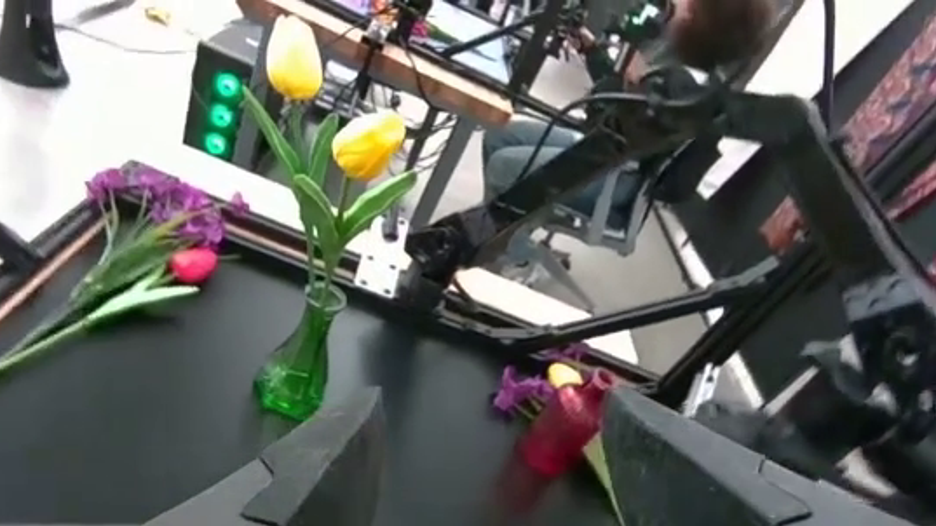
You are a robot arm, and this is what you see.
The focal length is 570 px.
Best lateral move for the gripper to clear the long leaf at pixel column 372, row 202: right.
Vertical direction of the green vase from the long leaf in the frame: down
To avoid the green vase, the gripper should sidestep right.
